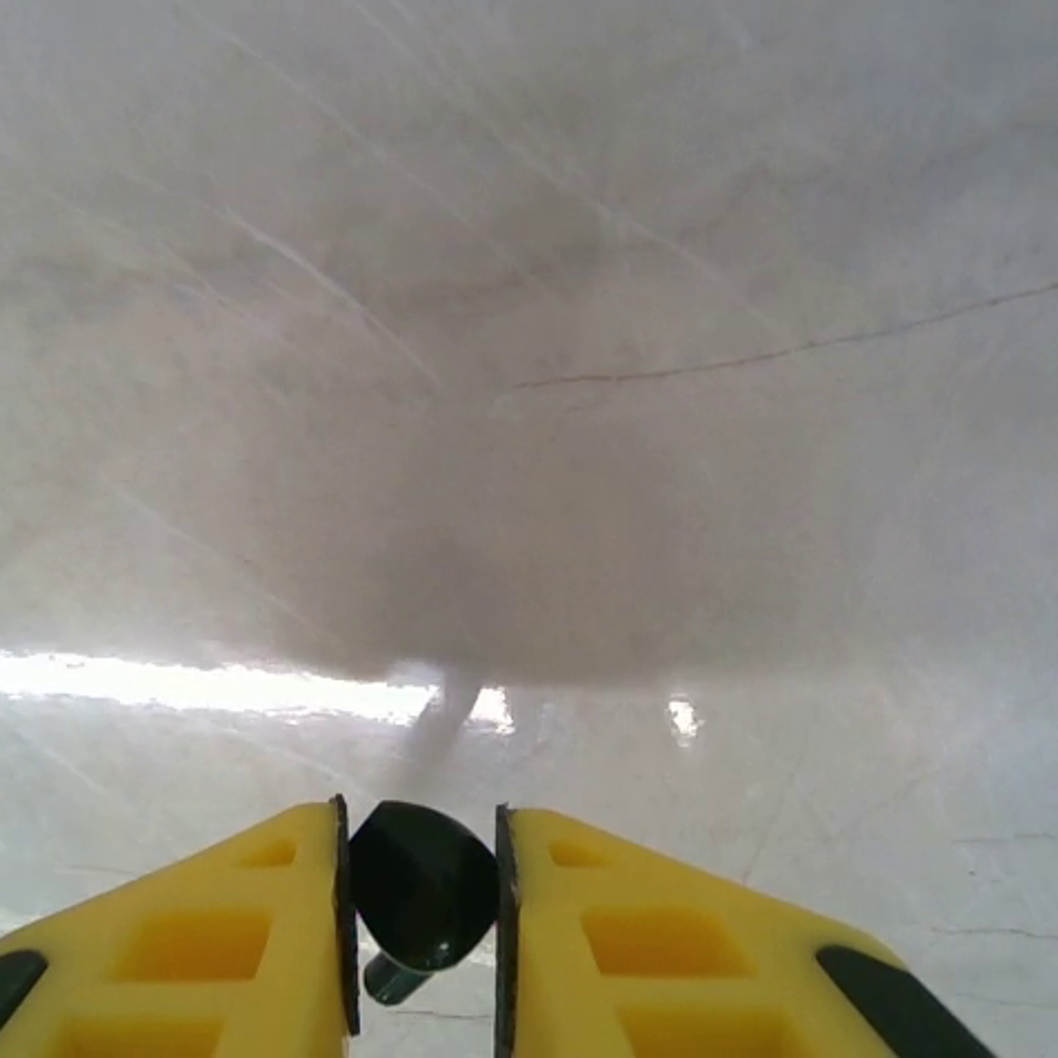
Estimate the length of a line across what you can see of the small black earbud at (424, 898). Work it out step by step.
True size ≈ 1.8 cm
Opposite edges: (424, 807), (424, 981)
Apparent size = 981 - 807 = 174 px
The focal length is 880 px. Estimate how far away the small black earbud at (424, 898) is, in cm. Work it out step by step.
Distance from the camera = focal length * true size / apparent size = 880 * 1.8 / 174 = 9.1 cm
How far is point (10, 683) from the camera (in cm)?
11.3
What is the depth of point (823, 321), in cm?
9.2
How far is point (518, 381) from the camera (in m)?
0.10
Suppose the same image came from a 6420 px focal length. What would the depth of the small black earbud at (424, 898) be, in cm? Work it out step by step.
Distance from the camera = focal length * true size / apparent size = 6420 * 1.8 / 174 = 66.4 cm
